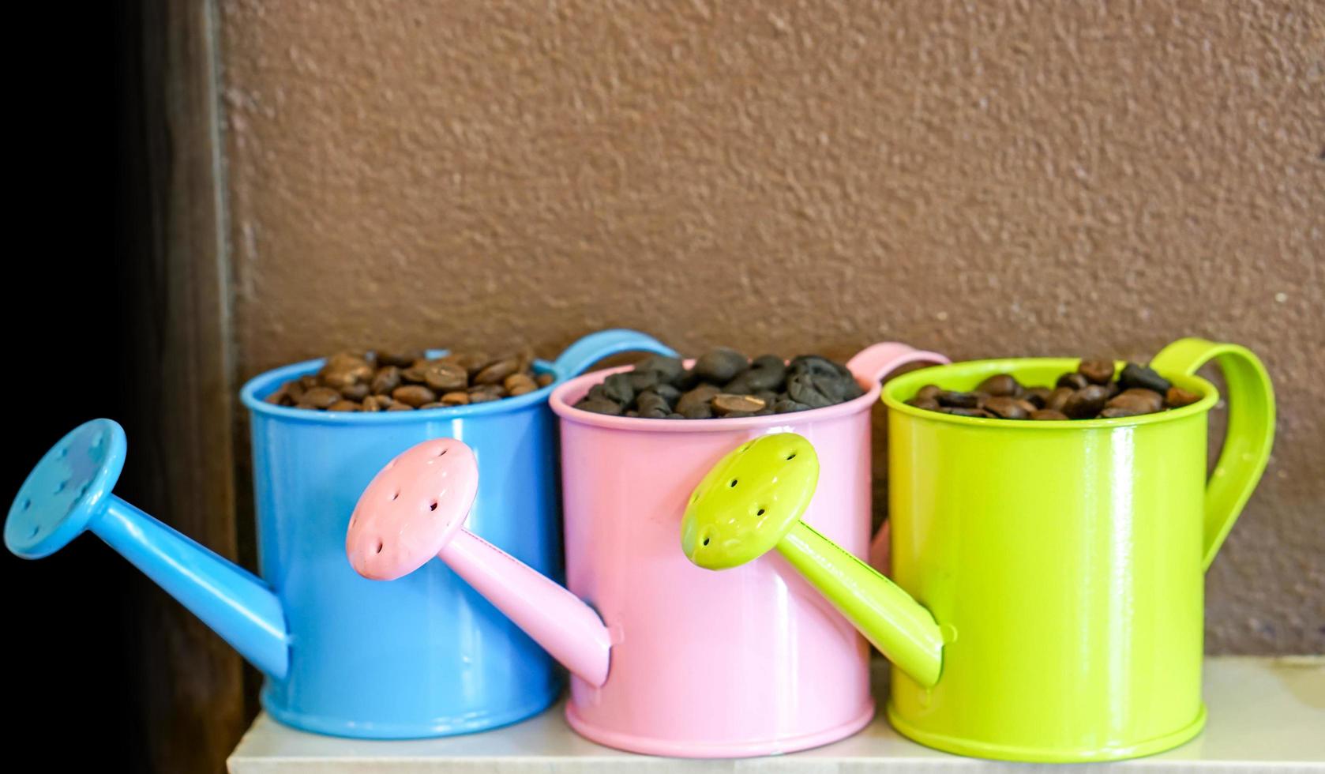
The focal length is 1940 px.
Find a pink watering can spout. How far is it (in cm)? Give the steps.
Position in the image: (436, 529)
Edge pixels: (373, 481), (609, 662)
Span in pixels = sqrt((609 - 373)^2 + (662 - 481)^2) = 297 px
Real span: about 5.5 cm
Distance from the camera = focal length * real span / span in pixels = 1940 * 5.5 / 297 = 35.9 cm
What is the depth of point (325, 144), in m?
0.431
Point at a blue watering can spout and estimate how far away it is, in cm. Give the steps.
Position in the image: (142, 541)
Edge pixels: (36, 467), (287, 647)
Span in pixels = sqrt((287 - 36)^2 + (647 - 467)^2) = 309 px
Real span: about 6.0 cm
Distance from the camera = focal length * real span / span in pixels = 1940 * 6.0 / 309 = 37.7 cm
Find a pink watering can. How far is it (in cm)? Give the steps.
Position in the image: (648, 588)
Edge pixels: (362, 497), (865, 646)
Span in pixels = sqrt((865 - 362)^2 + (646 - 497)^2) = 525 px
Real span: about 10.2 cm
Distance from the camera = focal length * real span / span in pixels = 1940 * 10.2 / 525 = 37.7 cm
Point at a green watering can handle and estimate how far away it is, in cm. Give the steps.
Position in the image: (1240, 428)
Edge pixels: (1209, 566), (1221, 343)
Span in pixels = sqrt((1221 - 1209)^2 + (566 - 343)^2) = 223 px
Real span: about 4.7 cm
Distance from the camera = focal length * real span / span in pixels = 1940 * 4.7 / 223 = 40.9 cm
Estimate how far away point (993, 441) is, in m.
0.367
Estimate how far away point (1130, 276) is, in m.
0.421
